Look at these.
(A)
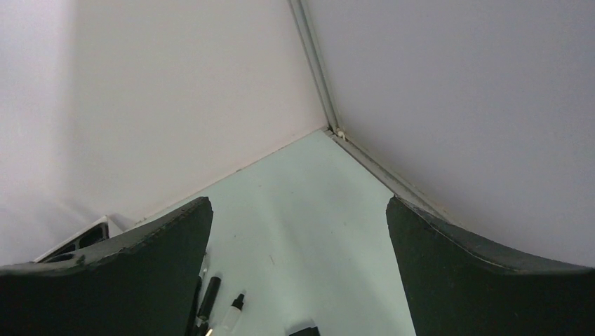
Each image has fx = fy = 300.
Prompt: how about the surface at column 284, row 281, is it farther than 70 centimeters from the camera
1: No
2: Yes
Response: 1: No

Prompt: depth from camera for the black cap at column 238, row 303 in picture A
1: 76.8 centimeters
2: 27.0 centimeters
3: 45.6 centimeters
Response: 3: 45.6 centimeters

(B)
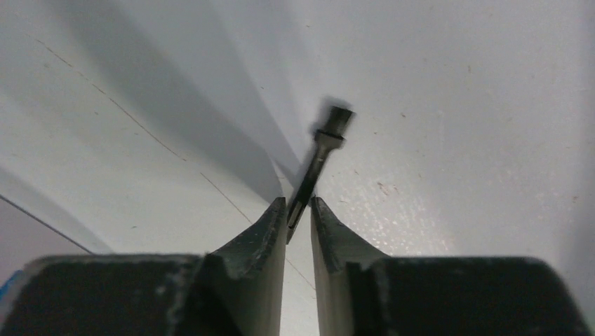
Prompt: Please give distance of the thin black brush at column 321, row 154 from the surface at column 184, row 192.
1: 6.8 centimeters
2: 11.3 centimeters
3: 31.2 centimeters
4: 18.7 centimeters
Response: 1: 6.8 centimeters

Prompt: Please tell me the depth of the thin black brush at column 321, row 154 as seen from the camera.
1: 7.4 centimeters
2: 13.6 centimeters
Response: 2: 13.6 centimeters

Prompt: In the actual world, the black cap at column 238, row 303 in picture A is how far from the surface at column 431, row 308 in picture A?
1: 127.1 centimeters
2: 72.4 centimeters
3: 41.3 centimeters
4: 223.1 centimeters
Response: 3: 41.3 centimeters

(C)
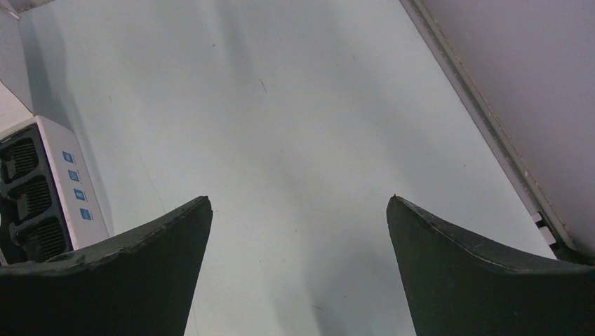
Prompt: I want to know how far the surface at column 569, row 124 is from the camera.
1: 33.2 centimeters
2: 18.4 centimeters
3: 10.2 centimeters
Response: 1: 33.2 centimeters

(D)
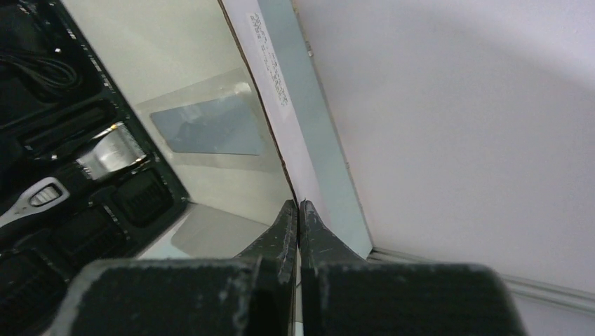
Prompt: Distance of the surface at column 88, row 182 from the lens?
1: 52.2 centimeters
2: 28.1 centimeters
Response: 2: 28.1 centimeters

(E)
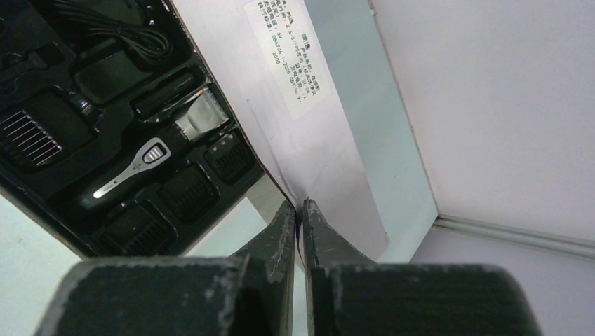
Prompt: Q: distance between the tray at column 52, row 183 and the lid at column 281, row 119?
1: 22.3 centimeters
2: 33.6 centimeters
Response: 1: 22.3 centimeters

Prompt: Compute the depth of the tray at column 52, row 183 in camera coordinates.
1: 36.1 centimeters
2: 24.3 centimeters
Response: 2: 24.3 centimeters

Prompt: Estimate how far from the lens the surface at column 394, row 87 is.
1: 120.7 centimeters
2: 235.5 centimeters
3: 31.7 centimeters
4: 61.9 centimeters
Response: 4: 61.9 centimeters

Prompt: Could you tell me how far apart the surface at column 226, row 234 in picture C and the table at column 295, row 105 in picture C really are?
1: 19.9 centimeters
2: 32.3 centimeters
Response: 1: 19.9 centimeters

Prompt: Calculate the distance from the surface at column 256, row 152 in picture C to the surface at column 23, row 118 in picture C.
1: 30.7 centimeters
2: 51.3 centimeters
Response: 1: 30.7 centimeters

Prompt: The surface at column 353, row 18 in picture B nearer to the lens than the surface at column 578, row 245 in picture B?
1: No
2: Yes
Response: 2: Yes

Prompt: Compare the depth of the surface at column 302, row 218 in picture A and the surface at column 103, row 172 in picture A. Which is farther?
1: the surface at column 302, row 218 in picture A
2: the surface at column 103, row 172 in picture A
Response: 2: the surface at column 103, row 172 in picture A

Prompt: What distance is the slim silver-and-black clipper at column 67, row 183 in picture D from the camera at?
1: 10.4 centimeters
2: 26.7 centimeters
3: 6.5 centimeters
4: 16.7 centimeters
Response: 2: 26.7 centimeters

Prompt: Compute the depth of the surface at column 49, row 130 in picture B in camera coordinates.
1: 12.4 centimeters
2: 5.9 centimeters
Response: 1: 12.4 centimeters

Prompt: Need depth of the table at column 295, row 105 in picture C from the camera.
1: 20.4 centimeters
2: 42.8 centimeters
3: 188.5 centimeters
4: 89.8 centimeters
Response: 2: 42.8 centimeters

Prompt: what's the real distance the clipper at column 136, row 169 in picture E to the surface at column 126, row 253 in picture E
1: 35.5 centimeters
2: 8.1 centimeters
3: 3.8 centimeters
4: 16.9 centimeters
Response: 2: 8.1 centimeters

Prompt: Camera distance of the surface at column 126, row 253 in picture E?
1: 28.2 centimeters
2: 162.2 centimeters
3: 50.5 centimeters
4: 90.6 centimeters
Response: 1: 28.2 centimeters

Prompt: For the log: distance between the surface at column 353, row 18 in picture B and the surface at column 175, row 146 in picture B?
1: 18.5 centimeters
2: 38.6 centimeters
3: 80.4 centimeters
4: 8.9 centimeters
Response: 4: 8.9 centimeters

